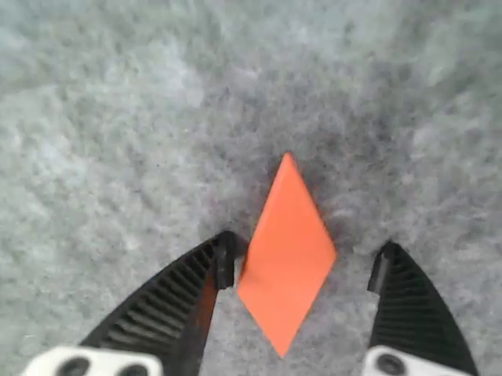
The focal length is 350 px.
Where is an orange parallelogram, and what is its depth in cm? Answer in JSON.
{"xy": [288, 254], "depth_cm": 10.7}
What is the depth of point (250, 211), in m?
0.11
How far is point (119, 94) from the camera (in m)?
0.10
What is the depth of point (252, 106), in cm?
9.7
